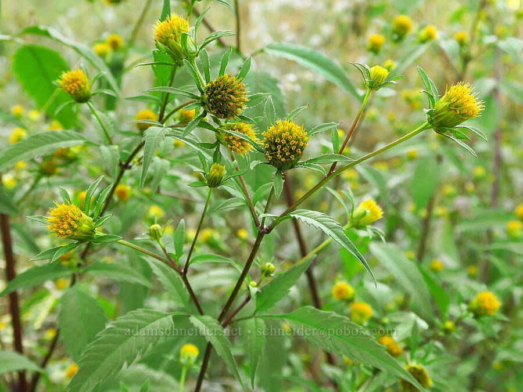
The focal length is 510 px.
Q: Give the depth of the yellow flower cluster located at [285, 144] relative to the camera. Use cm. Roughly is fine.
A: It's roughly 15cm from the lens.
Q: Estimate how far from the lens the flower bud located at [76, 85] is. Use cm. Roughly is fine.
A: It's roughly 18cm from the lens.
Q: How long is the green stem located at [344, 168] in actual size? Use cm. Roughly is fine.
A: It's 6cm long.
Q: For the log: distance between the flower bud located at [76, 85] and the yellow disk floret located at [456, 107]? Use cm. Roughly is fine.
A: The distance is about 13cm.
